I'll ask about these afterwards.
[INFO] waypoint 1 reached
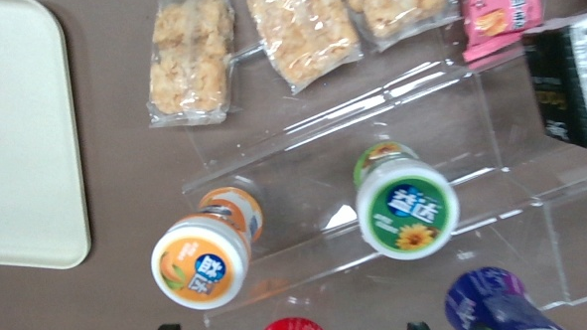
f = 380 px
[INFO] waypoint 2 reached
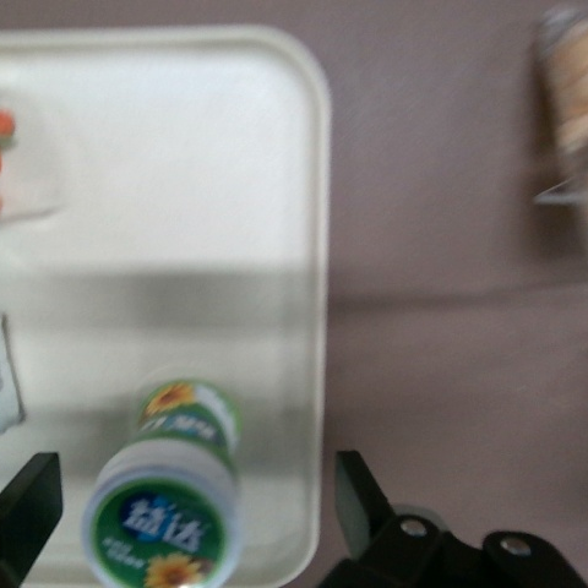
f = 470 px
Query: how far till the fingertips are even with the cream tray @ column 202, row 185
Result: 7.2 centimeters
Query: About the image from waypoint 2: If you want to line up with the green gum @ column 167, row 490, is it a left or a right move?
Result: left
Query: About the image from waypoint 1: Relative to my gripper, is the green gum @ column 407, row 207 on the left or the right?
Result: right
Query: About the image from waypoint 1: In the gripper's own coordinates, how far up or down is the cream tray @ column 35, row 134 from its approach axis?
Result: up by 8.4 centimeters
